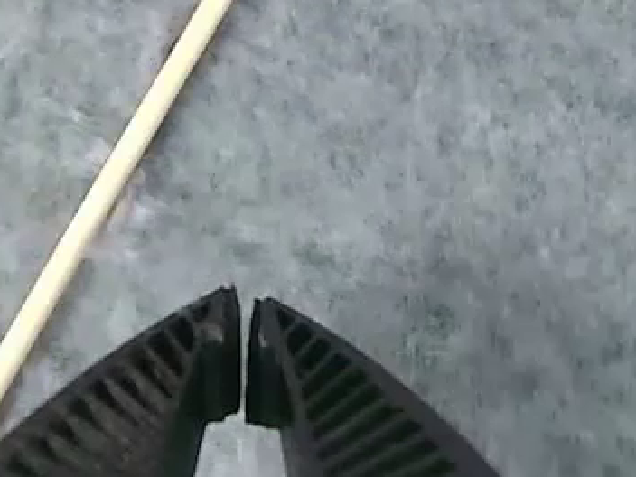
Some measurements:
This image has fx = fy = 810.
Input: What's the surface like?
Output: Mottled grey
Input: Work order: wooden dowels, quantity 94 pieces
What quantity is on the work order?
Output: The work order lists 94 pieces.
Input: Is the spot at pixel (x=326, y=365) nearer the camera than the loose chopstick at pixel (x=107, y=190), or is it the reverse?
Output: The spot at pixel (x=326, y=365)
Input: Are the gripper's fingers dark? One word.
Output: Yes
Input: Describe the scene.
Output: A thin, pale stick lies diagonally across the left side of a mottled grey surface. Two dark, ribbed gripper fingers reach in from the bottom, with their tips close together. The rest of the surface is empty.
